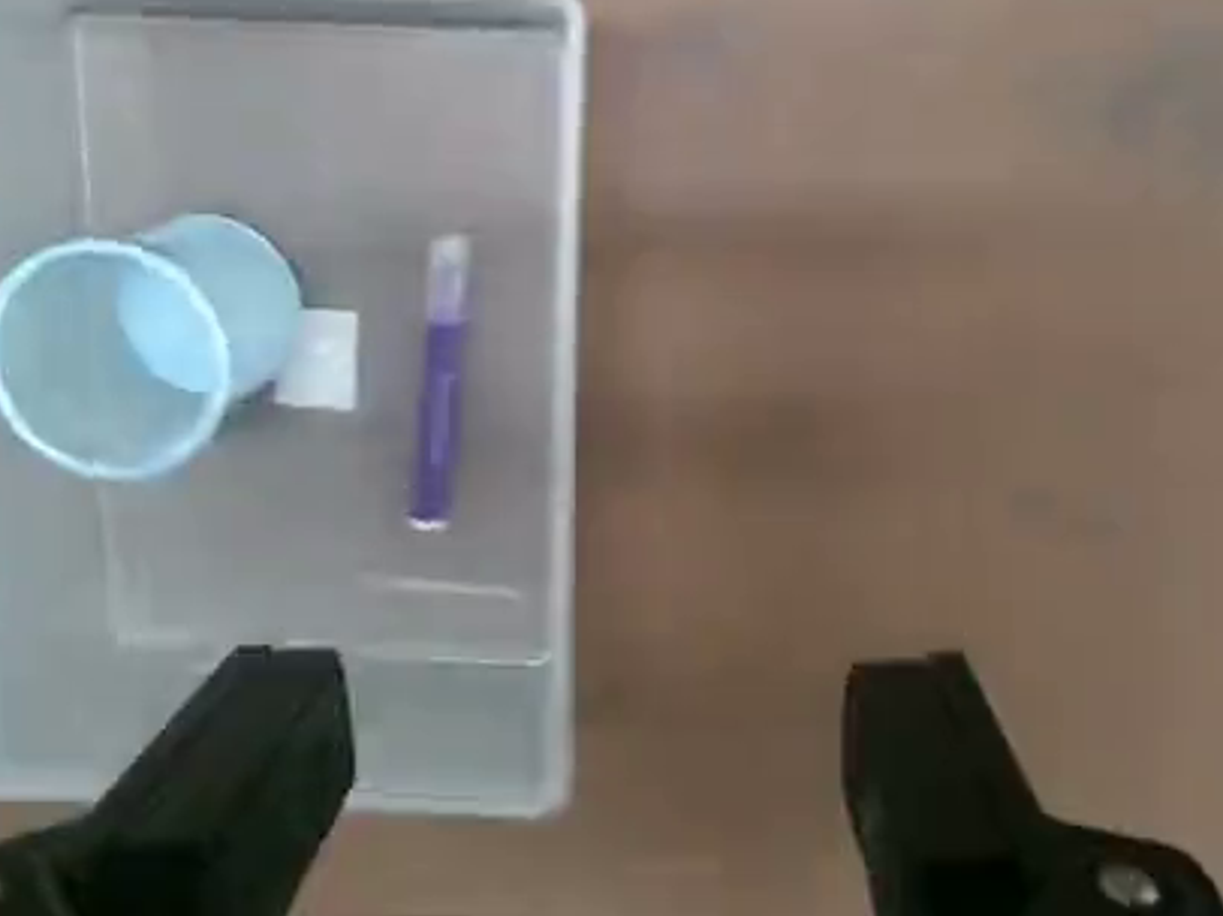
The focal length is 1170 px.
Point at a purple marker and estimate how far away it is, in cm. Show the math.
Pixel: (447, 302)
Opposite edges: (429, 529), (453, 235)
Apparent size = sqrt((453 - 429)^2 + (529 - 235)^2) = 295 px
Real size: about 13.7 cm
Distance = focal length * real size / apparent size = 1170 * 13.7 / 295 = 54.3 cm
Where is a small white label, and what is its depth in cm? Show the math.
Pixel: (320, 372)
Opposite edges: (316, 311), (316, 408)
Apparent size = 408 - 311 = 97 px
Real size: about 4.4 cm
Distance = focal length * real size / apparent size = 1170 * 4.4 / 97 = 53.1 cm
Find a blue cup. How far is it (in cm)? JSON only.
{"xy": [125, 348], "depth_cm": 51.9}
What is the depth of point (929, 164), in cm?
50.6
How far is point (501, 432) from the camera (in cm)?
52.9
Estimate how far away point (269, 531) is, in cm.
53.9
